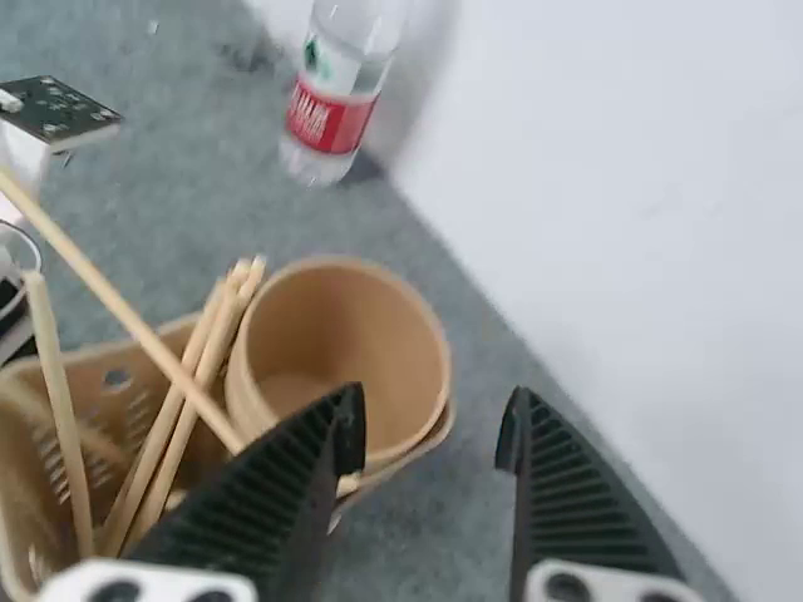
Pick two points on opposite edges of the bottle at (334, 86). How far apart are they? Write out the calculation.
True span ≈ 5.9 cm
Edge pixels: (298, 77), (377, 97)
Apparent span = sqrt((377 - 298)^2 + (97 - 77)^2) = 81 px
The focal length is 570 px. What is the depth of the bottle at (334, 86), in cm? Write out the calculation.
Distance from the camera = focal length * true span / apparent span = 570 * 5.9 / 81 = 41.5 cm
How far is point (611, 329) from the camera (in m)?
0.42
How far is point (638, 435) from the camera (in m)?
0.44
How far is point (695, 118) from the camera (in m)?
0.33
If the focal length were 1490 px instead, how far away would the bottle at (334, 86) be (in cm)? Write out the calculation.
Distance from the camera = focal length * true span / apparent span = 1490 * 5.9 / 81 = 108.5 cm
